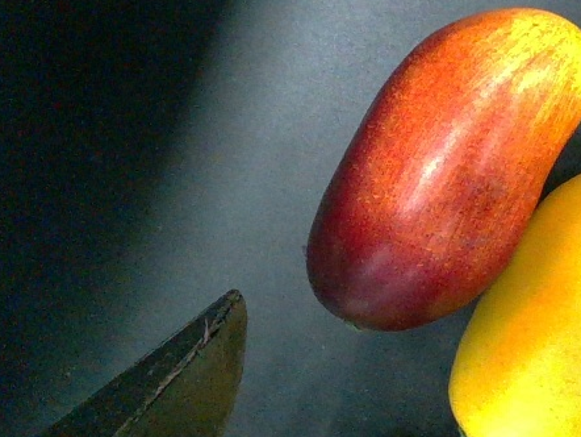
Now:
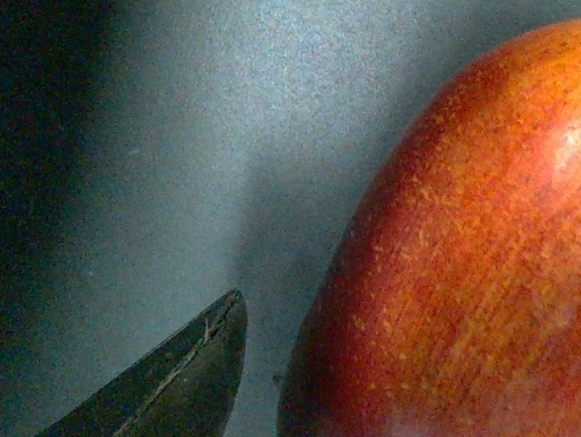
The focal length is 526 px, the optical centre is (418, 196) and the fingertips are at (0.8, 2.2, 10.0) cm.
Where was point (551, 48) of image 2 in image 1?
[473, 21]
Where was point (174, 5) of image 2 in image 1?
out of view
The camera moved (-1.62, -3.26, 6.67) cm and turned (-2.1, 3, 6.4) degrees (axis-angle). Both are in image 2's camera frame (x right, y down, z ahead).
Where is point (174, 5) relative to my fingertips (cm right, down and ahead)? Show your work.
Match in image 1: out of view, so can't triangulate
Depth by eye: about 11.9 cm
Right of the camera = (x - centre x) * depth / focal length = (174 - 418) * 11.9 / 526 = -5.5 cm
Down from the camera = (y - centre y) * depth / focal length = (5 - 196) * 11.9 / 526 = -4.3 cm
Offset = (right, down, depth) - fingertips = (-5.5, -4.3, 11.9) - (0.8, 2.2, 10.0) = (-6.3, -6.5, 1.9) cm
Between the fingers? no
